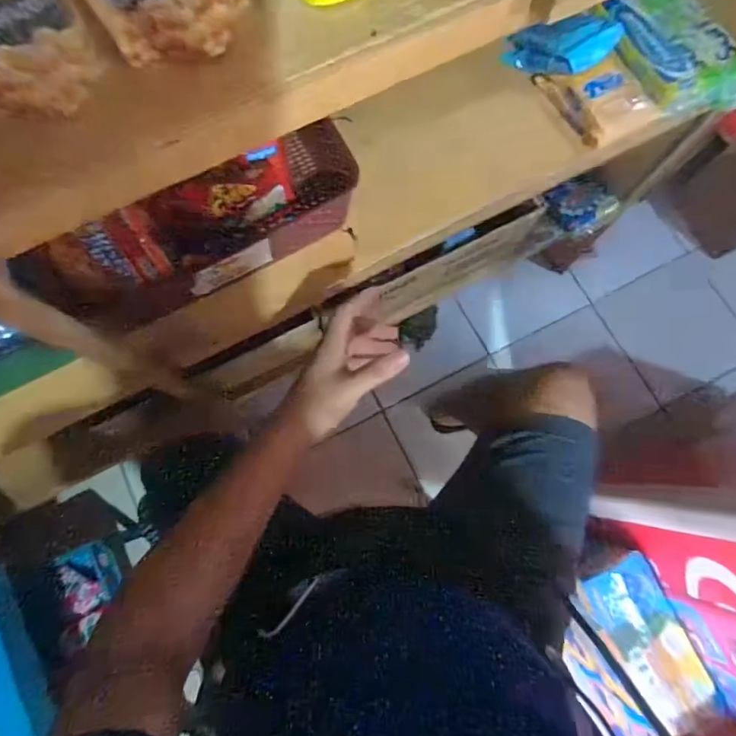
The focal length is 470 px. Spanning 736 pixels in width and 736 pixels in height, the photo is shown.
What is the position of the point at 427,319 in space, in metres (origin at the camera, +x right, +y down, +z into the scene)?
(0.142, -0.119, 1.151)

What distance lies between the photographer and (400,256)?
24.09 inches

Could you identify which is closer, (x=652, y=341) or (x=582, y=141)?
(x=582, y=141)

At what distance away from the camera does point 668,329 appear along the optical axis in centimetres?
134.7

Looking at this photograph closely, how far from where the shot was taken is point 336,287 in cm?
59.3

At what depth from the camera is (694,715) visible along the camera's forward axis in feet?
2.350

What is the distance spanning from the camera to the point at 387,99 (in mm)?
638

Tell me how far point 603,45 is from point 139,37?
0.574 metres

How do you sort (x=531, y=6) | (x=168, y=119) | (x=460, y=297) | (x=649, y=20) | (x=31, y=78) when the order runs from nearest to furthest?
(x=31, y=78) < (x=168, y=119) < (x=531, y=6) < (x=649, y=20) < (x=460, y=297)

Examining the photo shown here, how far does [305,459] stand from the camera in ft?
3.513

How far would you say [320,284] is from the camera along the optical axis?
585 mm

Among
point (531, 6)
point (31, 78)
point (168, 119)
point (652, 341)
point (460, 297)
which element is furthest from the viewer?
point (652, 341)

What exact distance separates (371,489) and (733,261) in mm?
1047

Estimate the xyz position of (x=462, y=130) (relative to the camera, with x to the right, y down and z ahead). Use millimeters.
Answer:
(127, -321, 633)

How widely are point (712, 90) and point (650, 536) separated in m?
0.627

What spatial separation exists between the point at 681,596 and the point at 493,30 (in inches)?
31.14

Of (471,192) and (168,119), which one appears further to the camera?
(471,192)

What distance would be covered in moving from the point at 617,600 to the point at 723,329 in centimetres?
86.9

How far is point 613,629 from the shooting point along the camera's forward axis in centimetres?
74.5

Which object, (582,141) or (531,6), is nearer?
(531,6)

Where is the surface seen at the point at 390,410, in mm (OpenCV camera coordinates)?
(53, 101, 1146)

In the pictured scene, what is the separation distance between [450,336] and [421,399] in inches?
6.64

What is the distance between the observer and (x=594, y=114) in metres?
0.582
